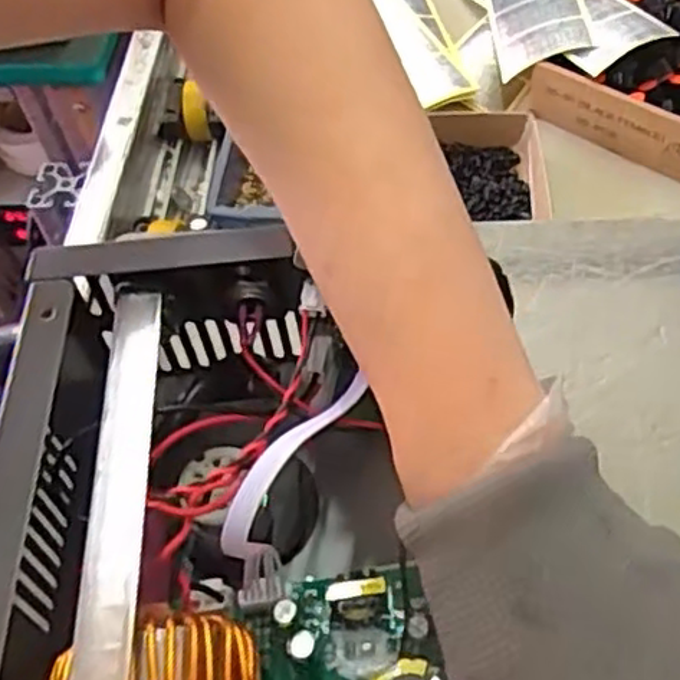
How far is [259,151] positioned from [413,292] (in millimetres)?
75

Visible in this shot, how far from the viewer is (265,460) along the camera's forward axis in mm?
270

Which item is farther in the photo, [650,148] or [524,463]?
[650,148]

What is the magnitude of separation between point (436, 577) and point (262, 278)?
138 millimetres

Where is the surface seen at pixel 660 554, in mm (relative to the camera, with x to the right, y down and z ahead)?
(89, 59, 227)

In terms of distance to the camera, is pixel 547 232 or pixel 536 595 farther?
pixel 547 232

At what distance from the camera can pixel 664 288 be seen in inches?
18.21

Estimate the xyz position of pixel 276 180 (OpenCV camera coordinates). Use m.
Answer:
(-0.020, -0.053, 0.272)

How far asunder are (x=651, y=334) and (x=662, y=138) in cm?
21.4

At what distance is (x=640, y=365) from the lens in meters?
0.438

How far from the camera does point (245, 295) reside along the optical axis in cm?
32.4

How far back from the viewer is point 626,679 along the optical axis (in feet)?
0.661

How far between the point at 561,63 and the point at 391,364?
0.458 m

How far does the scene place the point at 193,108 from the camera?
615mm

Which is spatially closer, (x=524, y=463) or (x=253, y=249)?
(x=524, y=463)

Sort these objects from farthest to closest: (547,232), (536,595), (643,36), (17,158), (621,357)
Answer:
(17,158)
(643,36)
(547,232)
(621,357)
(536,595)

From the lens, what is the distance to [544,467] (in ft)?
0.748

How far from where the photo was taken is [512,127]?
61.2cm

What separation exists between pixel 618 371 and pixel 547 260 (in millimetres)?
83

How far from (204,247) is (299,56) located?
0.077 metres

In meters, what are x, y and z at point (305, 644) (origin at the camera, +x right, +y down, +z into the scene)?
(-0.009, 0.096, 0.287)

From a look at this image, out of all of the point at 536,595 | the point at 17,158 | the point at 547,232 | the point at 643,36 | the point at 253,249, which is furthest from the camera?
the point at 17,158

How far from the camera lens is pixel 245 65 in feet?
0.874
